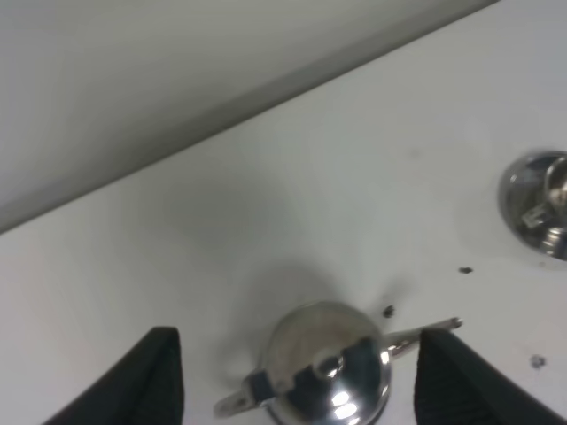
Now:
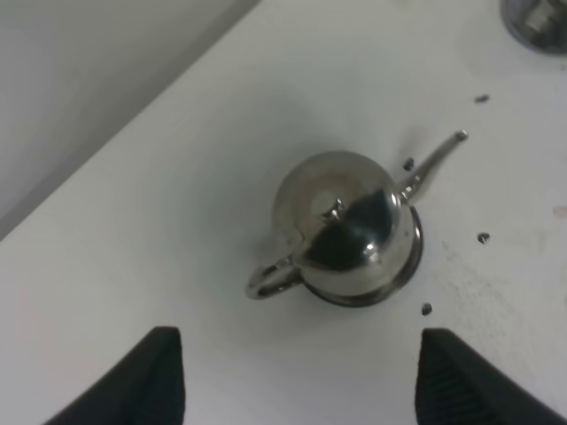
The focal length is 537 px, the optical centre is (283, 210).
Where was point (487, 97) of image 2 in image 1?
[471, 270]
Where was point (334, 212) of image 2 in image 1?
[333, 372]
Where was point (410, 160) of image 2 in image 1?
[391, 308]
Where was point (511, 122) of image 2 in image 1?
[487, 302]
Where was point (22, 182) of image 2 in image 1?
out of view
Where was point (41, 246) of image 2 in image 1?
out of view
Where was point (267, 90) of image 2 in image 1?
[272, 197]
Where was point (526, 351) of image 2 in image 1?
out of view
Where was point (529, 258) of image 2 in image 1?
out of view
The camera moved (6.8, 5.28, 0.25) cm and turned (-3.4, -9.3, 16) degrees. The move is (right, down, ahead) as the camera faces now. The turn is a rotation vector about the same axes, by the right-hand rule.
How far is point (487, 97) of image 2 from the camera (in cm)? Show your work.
Match in image 1: (471, 270)
Lens distortion: small
Without the rotation = (471, 270) rotated by (3.4, 9.3, -16) degrees = (580, 171)
Shift in x = 580 - 487 = 93 px
Pixels from centre = 580 - 283 = 297 px
Depth = (focal length * move right - pixels from centre * move ahead) / shift = (537 * 6.8 - 297 * 0.25) / 93 = (3651.6 - 74.25) / 93 = 3577.35 / 93 = 38.5 cm
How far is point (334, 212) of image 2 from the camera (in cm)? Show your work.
Match in image 1: (333, 372)
Lens distortion: small
Without the rotation = (333, 372) rotated by (3.4, 9.3, -16) degrees = (460, 311)
Shift in x = 460 - 334 = 126 px
Pixels from centre = 460 - 283 = 177 px
Depth = (focal length * move right - pixels from centre * move ahead) / shift = (537 * 6.8 - 177 * 0.25) / 126 = (3651.6 - 44.25) / 126 = 3607.35 / 126 = 28.6 cm
